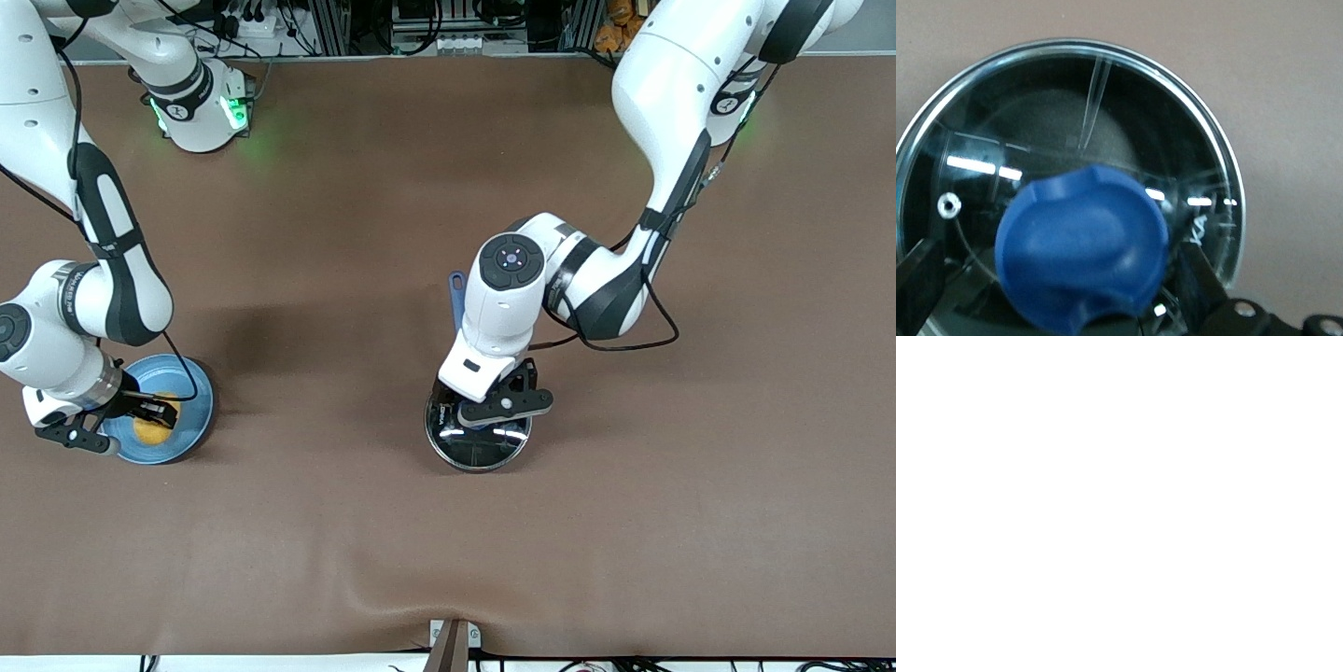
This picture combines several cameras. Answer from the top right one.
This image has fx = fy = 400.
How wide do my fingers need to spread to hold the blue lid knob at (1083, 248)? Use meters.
0.060 m.
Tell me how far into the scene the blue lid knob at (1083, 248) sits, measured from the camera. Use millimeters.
138 mm.
